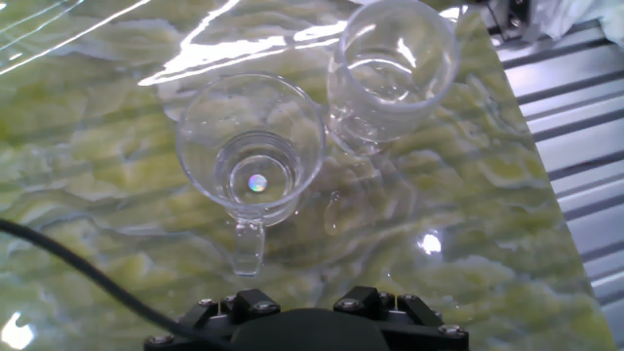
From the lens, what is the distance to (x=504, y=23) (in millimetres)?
452

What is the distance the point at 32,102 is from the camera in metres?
0.398

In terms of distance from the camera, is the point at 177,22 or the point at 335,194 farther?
the point at 177,22

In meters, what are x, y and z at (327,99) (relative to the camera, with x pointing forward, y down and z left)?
(0.418, -0.068, -0.012)

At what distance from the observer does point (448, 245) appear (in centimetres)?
39.4

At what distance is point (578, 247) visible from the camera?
40.3cm

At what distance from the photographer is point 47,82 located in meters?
0.403

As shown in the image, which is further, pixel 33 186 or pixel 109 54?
pixel 109 54

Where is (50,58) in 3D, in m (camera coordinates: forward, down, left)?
(0.408, -0.105, 0.244)

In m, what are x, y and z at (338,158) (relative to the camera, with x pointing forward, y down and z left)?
(0.406, -0.012, -0.022)

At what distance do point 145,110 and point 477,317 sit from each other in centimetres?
34.6

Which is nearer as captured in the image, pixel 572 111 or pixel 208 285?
pixel 208 285

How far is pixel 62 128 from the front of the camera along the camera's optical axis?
15.52 inches

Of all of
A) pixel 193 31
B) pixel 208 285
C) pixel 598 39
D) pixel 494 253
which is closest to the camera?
pixel 208 285

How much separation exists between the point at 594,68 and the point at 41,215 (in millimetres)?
540

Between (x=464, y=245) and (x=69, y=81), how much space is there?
15.26 inches

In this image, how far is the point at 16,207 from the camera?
375mm

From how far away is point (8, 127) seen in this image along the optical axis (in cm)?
39.1

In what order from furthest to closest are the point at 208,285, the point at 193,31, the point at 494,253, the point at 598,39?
the point at 598,39 > the point at 193,31 > the point at 494,253 > the point at 208,285

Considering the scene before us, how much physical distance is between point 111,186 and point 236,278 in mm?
135

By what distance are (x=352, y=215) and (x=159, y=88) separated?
0.214m

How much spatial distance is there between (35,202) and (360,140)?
11.22 inches

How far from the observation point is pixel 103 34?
1.372ft
